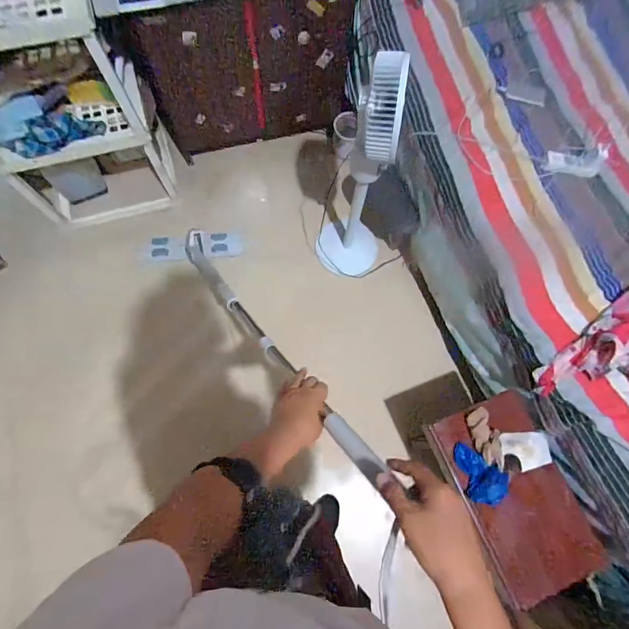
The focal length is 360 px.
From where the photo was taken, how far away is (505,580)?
957 millimetres

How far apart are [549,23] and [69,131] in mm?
1778

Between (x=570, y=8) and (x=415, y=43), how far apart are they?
65.5 cm

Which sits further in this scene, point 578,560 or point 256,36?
point 256,36

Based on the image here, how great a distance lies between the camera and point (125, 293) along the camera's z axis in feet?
4.839

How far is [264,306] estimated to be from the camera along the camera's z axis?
5.785ft

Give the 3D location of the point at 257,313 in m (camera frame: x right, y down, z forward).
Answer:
(-0.279, -0.004, 1.772)

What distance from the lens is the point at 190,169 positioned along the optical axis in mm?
1521

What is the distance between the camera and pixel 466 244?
3.749ft

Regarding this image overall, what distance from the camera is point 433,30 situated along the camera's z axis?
1289mm

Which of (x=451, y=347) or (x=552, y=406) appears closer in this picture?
(x=552, y=406)

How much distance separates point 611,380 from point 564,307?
21.2 cm

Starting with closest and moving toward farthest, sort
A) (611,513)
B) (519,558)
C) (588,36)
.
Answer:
(611,513), (519,558), (588,36)

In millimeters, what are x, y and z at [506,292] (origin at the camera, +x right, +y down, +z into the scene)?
(541, -62, 1024)

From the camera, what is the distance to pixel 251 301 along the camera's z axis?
176.4cm

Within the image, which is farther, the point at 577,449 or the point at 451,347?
the point at 451,347

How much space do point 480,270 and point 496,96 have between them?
1.950 feet

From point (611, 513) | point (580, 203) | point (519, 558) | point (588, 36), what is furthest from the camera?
point (588, 36)

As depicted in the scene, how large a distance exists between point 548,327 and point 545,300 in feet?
0.246

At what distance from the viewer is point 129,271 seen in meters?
1.464

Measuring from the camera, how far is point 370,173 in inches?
41.43

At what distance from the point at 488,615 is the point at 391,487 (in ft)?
0.447

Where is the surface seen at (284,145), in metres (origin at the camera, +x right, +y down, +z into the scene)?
(-0.135, -0.756, 1.627)
